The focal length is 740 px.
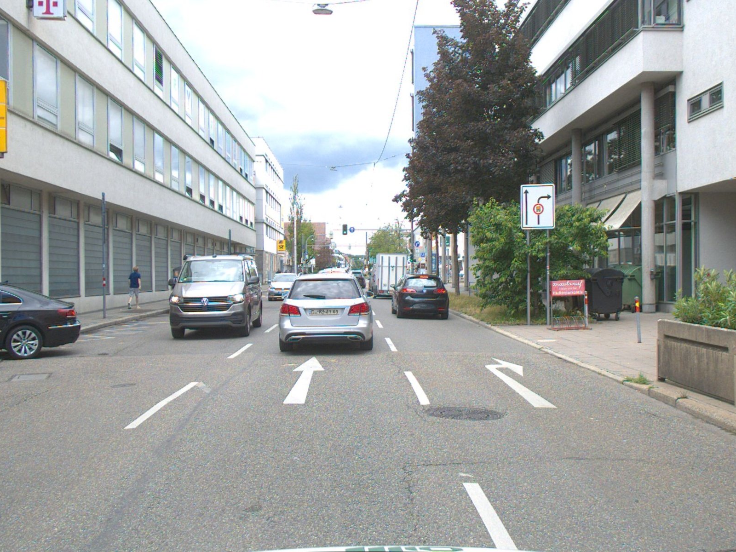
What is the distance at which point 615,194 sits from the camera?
27.8m

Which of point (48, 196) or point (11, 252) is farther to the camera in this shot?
point (48, 196)

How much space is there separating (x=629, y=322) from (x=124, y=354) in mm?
13519

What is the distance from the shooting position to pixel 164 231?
40420mm

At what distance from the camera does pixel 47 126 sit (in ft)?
73.9

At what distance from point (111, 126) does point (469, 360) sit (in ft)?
68.6

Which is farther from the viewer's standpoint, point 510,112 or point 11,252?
point 510,112

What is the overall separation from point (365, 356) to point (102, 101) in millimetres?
18959

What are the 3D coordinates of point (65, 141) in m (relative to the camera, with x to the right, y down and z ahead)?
(-9.68, -4.09, 23.66)

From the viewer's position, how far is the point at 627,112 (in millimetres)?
26594

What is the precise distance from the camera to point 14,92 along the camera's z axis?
20489 mm

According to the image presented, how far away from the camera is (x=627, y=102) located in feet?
87.2

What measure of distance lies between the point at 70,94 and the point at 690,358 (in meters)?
21.7

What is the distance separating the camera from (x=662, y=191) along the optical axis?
23752mm

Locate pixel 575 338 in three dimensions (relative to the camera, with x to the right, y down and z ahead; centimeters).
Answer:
(469, 134, 1685)

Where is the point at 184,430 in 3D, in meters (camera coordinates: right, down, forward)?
(-1.79, 1.43, 7.24)

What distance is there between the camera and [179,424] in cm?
746

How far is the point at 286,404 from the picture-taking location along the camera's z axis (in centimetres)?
858

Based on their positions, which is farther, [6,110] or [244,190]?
[244,190]

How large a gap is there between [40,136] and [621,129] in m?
20.1

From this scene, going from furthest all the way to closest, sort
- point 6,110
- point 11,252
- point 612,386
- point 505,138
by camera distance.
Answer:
point 505,138 → point 11,252 → point 6,110 → point 612,386

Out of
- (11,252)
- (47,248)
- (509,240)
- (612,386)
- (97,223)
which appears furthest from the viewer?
(97,223)

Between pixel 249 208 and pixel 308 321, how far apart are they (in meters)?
55.9
